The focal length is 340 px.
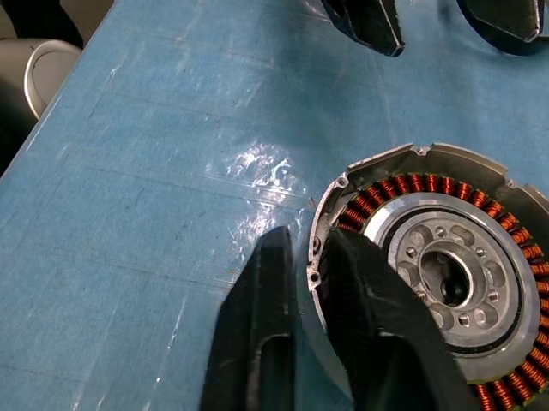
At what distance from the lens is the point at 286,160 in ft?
0.497

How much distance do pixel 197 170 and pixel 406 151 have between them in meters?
0.082

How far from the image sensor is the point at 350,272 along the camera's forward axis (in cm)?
7.5

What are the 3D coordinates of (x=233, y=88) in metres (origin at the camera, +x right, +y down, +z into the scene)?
(-0.018, -0.059, 0.166)

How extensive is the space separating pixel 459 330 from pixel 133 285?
0.348ft

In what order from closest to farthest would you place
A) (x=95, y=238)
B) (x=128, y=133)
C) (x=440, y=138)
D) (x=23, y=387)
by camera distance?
(x=23, y=387) < (x=95, y=238) < (x=128, y=133) < (x=440, y=138)

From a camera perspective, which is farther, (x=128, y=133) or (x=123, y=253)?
(x=128, y=133)

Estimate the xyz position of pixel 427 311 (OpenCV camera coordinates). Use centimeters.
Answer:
(3.0, 2.0, 6.4)

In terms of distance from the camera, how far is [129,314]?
11.6 cm

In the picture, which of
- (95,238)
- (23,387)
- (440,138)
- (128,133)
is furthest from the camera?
(440,138)

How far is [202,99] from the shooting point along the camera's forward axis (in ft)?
0.528

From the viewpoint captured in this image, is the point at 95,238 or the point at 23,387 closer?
the point at 23,387

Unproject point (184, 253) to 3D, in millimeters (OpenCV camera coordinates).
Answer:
(-33, 17, 128)

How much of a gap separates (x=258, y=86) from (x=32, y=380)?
0.487ft

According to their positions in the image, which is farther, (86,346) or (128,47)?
(128,47)

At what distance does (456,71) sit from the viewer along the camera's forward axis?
0.647 ft

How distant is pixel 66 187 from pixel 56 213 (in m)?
0.011

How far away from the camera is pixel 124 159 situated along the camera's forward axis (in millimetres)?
142

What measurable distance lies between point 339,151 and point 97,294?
0.380 ft

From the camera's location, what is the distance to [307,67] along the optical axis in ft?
0.590

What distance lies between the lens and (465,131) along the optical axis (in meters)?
0.176

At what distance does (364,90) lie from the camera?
0.585 ft

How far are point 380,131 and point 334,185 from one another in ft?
0.248
